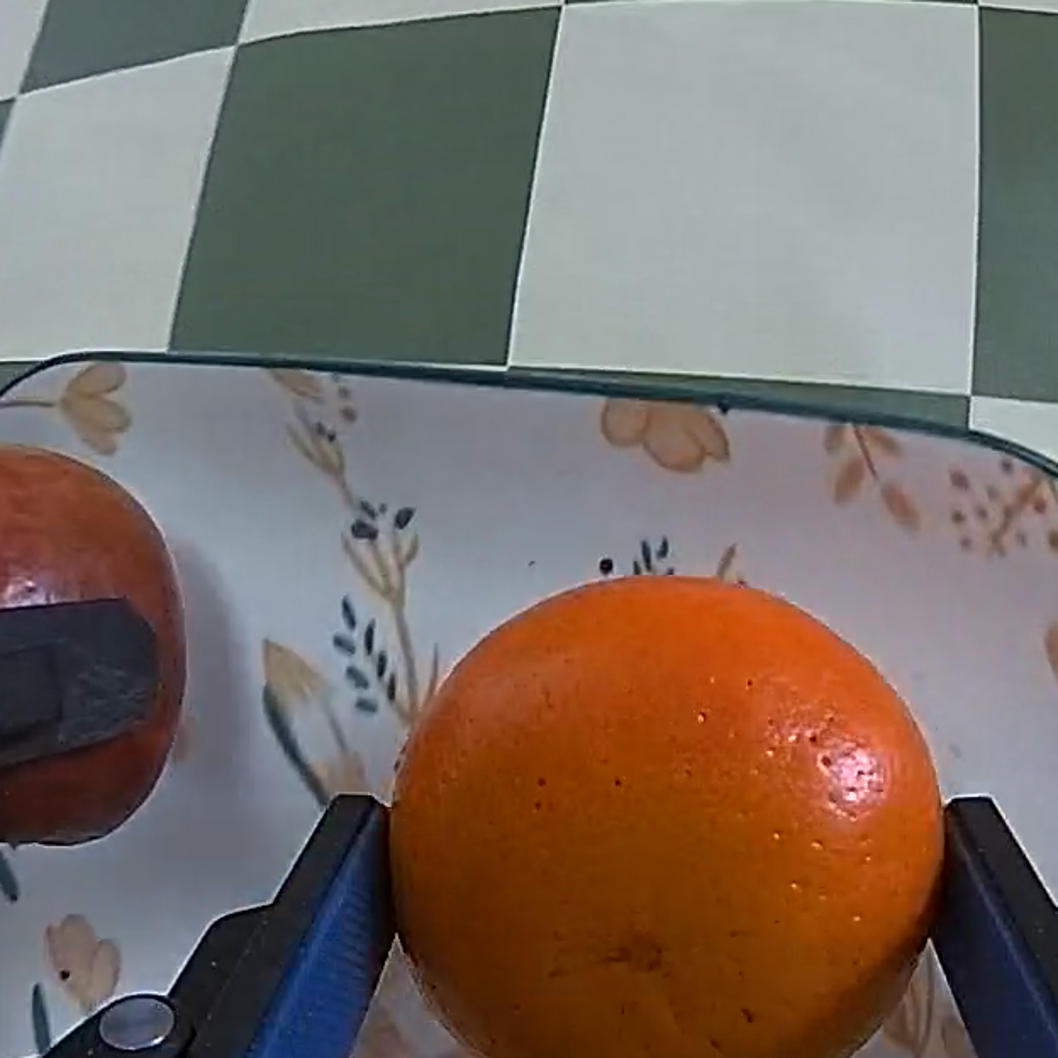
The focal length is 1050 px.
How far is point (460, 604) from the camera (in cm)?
17.1
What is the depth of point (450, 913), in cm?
9.9
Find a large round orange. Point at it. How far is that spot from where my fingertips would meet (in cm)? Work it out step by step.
Where the fingertips would meet: at (665, 834), depth ≈ 12.9 cm
Large round orange: at (662, 806), depth ≈ 9.4 cm
Ahead = object depth − fingertip depth = 9.4 − 12.9 = -3.5 cm
Right of the fingertips ≈ -0.1 cm
Down from the fingertips ≈ -1.3 cm
Total distance = √(ahead² + right² + down²) = √((-3.5)² + (-0.1)² + (-1.3)²) = 3.7 cm
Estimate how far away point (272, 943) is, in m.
0.082
